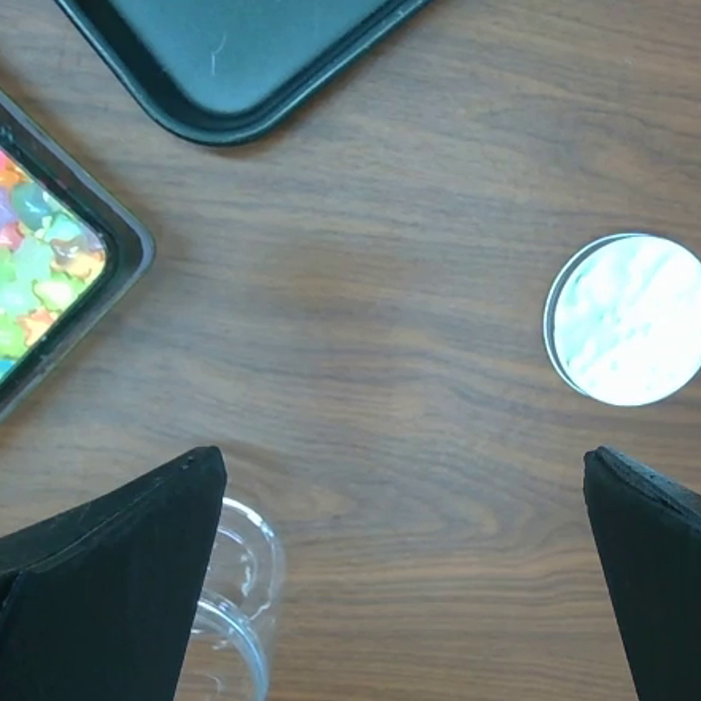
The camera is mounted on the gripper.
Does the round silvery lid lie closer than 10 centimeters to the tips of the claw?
No.
